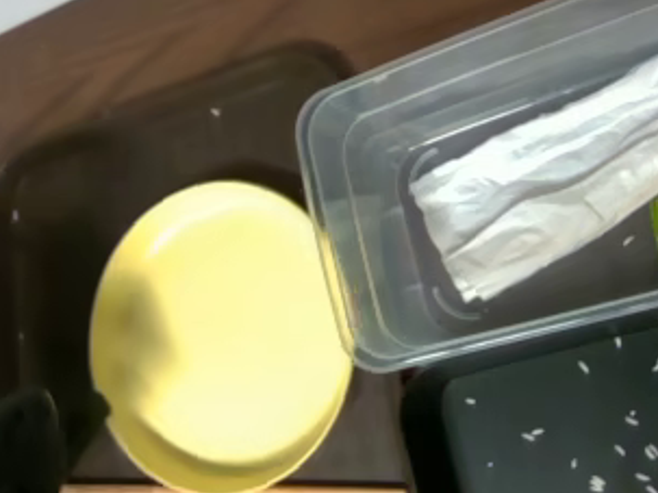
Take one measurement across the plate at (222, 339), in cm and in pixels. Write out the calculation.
Real size ~ 18.9 cm
Edges: (184, 189), (252, 492)
Size in pixels = sqrt((252 - 184)**2 + (492 - 189)**2) = 311 px
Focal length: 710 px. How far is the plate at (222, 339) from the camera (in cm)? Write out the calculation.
Depth = focal length * real size / size in pixels = 710 * 18.9 / 311 = 43.1 cm
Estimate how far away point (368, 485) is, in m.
0.39
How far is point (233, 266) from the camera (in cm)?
44.4
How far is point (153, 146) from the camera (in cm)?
48.5
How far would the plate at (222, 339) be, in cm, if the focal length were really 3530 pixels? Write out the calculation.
Depth = focal length * real size / size in pixels = 3530 * 18.9 / 311 = 214.5 cm
